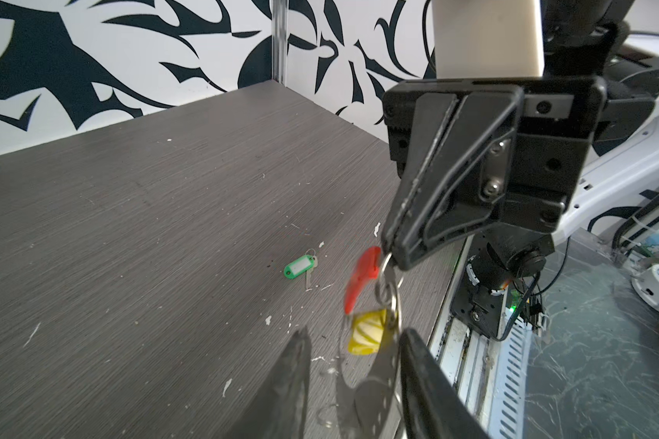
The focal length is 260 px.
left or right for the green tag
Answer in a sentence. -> The side of the gripper that the green tag is on is the left.
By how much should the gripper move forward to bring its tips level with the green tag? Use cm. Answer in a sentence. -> To be level with the green tag, the gripper must still advance 25.3 cm.
